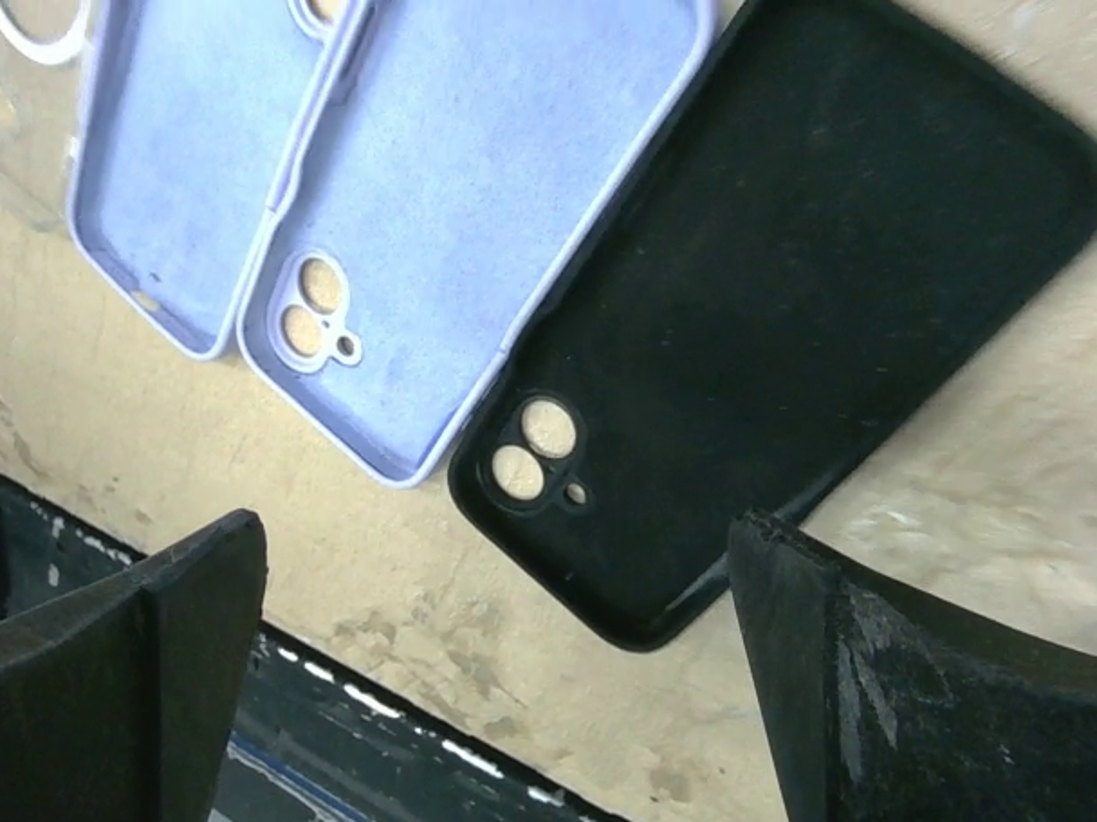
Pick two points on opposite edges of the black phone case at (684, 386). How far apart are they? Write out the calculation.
True size ≈ 15.3 cm
Endpoints: (524, 566), (976, 58)
Apparent size = √((976 - 524)² + (566 - 58)²) = 680 px
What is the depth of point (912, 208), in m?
0.148
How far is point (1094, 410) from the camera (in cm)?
14.9
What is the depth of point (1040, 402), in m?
0.153
